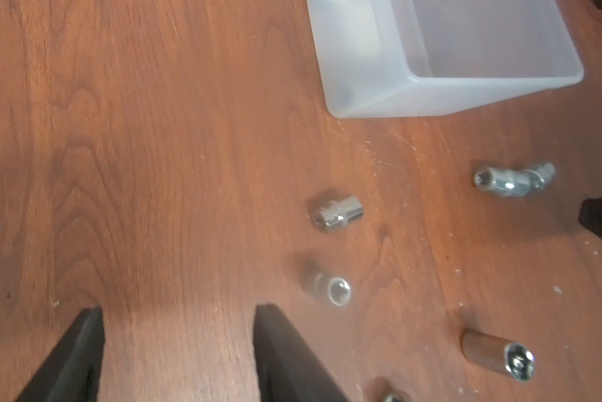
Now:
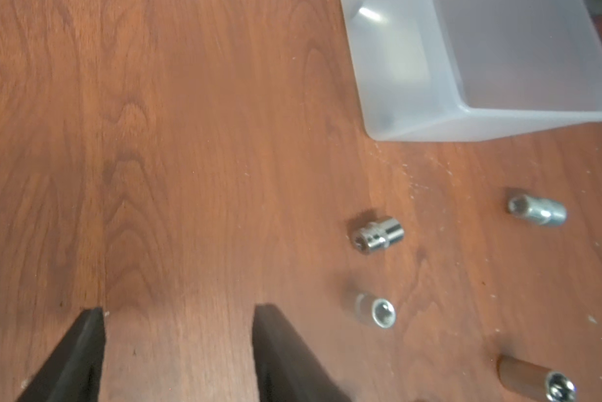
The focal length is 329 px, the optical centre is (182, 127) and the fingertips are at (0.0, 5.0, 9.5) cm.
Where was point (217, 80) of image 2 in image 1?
[172, 62]
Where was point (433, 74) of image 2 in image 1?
[384, 47]
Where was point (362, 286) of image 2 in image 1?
[323, 265]
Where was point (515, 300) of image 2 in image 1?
[480, 274]
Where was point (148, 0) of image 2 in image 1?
out of view
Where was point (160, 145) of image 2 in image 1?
[112, 130]
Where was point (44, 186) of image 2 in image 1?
out of view
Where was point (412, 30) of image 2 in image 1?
[366, 3]
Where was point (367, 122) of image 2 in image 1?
[328, 99]
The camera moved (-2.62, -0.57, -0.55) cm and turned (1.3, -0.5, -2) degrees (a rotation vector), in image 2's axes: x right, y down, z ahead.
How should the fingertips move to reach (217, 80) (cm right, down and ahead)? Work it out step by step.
Same point in image 1: (172, 62)
Lens distortion: small
Without the rotation = (172, 62) rotated by (-1.3, 0.5, 2) degrees = (177, 69)
Parallax in x = 177 - 217 = -40 px
Pixels from centre = 177 - 182 = -5 px
Depth = (focal length * move right - pixels from centre * move ahead) / parallax = (329 * (-2.62) - (-5) * (-0.55)) / (-40) = (-861.98 - 2.75) / (-40) = -864.73 / (-40) = 21.6 cm
Right of the camera ≈ 2.3 cm
Down from the camera ≈ -2.9 cm
From the fingertips = (right, down, depth) - fingertips = (2.3, -2.9, 21.6) - (0.0, 5.0, 9.5) = (2.3, -7.9, 12.1) cm
Between the fingers? no
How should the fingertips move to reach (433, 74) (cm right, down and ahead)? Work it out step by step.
Same point in image 1: (384, 47)
Lens distortion: small
Without the rotation = (384, 47) rotated by (-1.3, 0.5, 2) degrees = (389, 62)
Parallax in x = 389 - 433 = -44 px
Pixels from centre = 389 - 182 = 207 px
Depth = (focal length * move right - pixels from centre * move ahead) / parallax = (329 * (-2.62) - 207 * (-0.55)) / (-44) = (-861.98 - (-113.85)) / (-44) = -748.13 / (-44) = 17.0 cm
Right of the camera = (x - centre x) * depth / focal length = (433 - 182) * 17.0 / 329 = 13.0 cm
Down from the camera = (y - centre y) * depth / focal length = (74 - 127) * 17.0 / 329 = -2.7 cm
From the fingertips = (right, down, depth) - fingertips = (13.0, -2.7, 17.0) - (0.0, 5.0, 9.5) = (13.0, -7.7, 7.5) cm
Between the fingers? no
